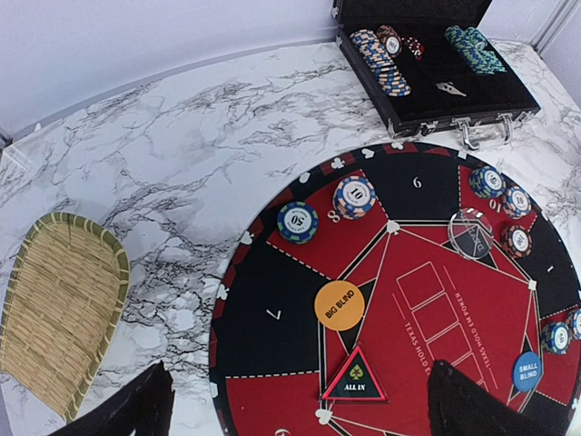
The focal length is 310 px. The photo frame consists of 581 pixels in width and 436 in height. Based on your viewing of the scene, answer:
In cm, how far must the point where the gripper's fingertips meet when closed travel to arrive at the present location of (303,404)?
19.6

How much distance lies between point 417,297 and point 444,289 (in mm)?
34

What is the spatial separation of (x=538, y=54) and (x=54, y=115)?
1.016m

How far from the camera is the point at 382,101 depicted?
350mm

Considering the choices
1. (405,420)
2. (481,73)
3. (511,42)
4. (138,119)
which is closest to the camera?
(405,420)

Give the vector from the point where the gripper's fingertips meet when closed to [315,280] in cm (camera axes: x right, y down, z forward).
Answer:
(1.8, 0.1, 20.2)

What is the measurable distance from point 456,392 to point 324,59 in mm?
447

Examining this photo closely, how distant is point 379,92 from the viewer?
351 millimetres

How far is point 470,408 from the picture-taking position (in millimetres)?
63

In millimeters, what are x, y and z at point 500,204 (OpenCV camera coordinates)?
(263, -25, 334)

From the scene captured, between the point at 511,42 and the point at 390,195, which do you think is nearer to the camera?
the point at 390,195

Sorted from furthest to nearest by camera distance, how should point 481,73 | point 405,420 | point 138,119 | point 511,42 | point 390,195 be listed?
1. point 511,42
2. point 481,73
3. point 138,119
4. point 390,195
5. point 405,420

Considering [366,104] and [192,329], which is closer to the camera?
[192,329]

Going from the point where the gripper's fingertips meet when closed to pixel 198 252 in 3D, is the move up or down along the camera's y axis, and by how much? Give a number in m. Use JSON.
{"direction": "up", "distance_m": 0.025}

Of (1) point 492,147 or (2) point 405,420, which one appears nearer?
(2) point 405,420

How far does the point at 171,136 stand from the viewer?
0.352 m

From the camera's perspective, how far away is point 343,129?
363 mm

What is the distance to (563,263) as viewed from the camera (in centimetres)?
30.9

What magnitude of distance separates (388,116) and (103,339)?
39.6 cm

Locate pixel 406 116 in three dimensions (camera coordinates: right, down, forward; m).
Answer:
(0.130, -0.127, 0.333)

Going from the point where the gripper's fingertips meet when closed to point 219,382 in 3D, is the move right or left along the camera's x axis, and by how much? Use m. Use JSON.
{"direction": "left", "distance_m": 0.073}

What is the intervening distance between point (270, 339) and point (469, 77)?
18.40 inches

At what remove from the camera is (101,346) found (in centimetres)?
23.2

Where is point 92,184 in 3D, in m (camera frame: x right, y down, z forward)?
(-0.256, -0.049, 0.326)

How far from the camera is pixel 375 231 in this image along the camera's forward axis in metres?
0.315

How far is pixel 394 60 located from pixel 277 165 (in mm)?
256

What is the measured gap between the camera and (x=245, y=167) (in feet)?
1.113
